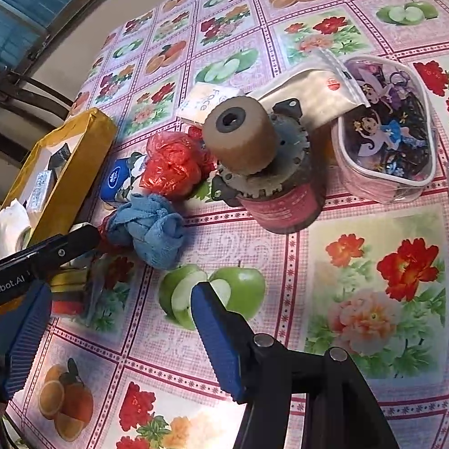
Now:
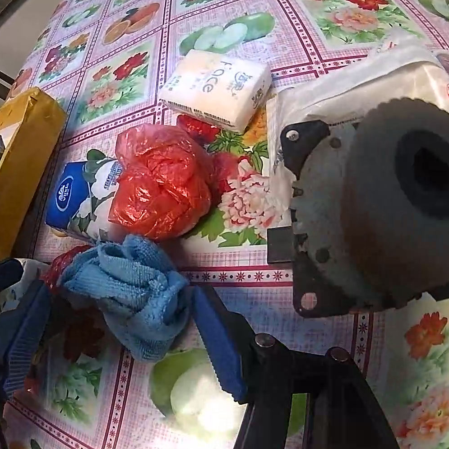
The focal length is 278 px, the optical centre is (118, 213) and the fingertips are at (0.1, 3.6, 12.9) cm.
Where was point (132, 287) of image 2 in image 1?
[146, 212]
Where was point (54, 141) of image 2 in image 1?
[108, 147]
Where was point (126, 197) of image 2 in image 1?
[149, 172]
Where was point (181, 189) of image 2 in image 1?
[181, 167]
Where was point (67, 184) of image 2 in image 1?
[116, 171]
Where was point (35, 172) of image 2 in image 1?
[93, 169]
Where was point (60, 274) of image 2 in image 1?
[107, 222]
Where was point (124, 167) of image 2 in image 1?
[150, 156]
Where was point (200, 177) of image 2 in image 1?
[193, 160]
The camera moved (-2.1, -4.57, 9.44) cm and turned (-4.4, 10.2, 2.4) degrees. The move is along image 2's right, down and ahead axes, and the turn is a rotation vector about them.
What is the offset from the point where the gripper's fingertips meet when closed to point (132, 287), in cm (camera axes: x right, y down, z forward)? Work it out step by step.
In image 1: (146, 212)
Lens distortion: small
With the camera's turn undone = (146, 212) rotated by (4.4, -10.2, -2.4) degrees = (96, 190)
Shift in y = 190 - 287 = -97 px
Pixels from centre = 190 - 213 = -23 px
Depth = (focal length * move down - pixels from centre * move ahead) / shift = (278 * (-4.57) - (-23) * 9.44) / (-97) = (-1270.46 - (-217.12)) / (-97) = -1053.34 / (-97) = 10.9 cm
Right of the camera = (x - centre x) * depth / focal length = (132 - 118) * 10.9 / 278 = 0.5 cm
Down from the camera = (y - centre y) * depth / focal length = (287 - 213) * 10.9 / 278 = 2.9 cm
From the fingertips = (right, down, depth) - fingertips = (0.5, 2.9, 10.9) - (0.1, 3.6, 12.9) = (0.4, -0.7, -2.0) cm
Between the fingers? maybe
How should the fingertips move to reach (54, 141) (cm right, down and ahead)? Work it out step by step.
In image 1: (108, 147)
Lens distortion: small
With the camera's turn undone = (108, 147) rotated by (4.4, -10.2, -2.4) degrees = (53, 124)
Shift in y = 124 - 141 = -17 px
Pixels from centre = 124 - 213 = -89 px
Depth = (focal length * move down - pixels from centre * move ahead) / shift = (278 * (-4.57) - (-89) * 9.44) / (-17) = (-1270.46 - (-840.16)) / (-17) = -430.3 / (-17) = 25.3 cm
Right of the camera: about -6.0 cm
Down from the camera: about -6.9 cm
From the fingertips = (right, down, depth) - fingertips = (-6.0, -6.9, 25.3) - (0.1, 3.6, 12.9) = (-6.1, -10.5, 12.4) cm
Between the fingers? no
